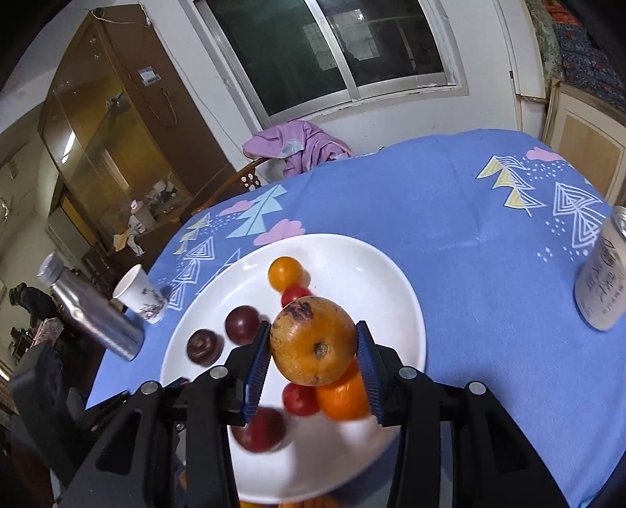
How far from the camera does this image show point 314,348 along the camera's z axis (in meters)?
0.10

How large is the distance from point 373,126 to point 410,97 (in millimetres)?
257

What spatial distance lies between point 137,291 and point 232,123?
3.950 ft

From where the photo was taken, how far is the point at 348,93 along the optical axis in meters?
1.03

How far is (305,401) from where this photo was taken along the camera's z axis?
14.1cm

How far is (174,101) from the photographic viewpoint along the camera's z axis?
87.1 cm

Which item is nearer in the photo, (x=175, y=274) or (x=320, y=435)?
(x=320, y=435)

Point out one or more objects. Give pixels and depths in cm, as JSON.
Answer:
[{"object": "large orange-brown fruit", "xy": [313, 346], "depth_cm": 10.0}, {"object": "plate", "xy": [391, 281], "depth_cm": 18.3}]

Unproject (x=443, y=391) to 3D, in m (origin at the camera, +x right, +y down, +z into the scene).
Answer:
(0.045, 0.044, 0.067)

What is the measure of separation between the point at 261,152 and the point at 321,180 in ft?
2.32

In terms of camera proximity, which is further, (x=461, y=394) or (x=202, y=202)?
(x=202, y=202)

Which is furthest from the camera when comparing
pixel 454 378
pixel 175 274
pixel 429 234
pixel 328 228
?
pixel 175 274

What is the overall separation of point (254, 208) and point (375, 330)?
1.132 feet

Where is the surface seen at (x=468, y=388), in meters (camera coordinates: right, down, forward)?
(0.052, 0.041, 0.061)

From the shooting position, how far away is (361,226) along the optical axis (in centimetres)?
29.0

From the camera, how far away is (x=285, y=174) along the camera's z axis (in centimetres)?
104.0

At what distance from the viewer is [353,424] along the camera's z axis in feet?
0.45

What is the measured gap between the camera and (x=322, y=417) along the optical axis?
152 mm
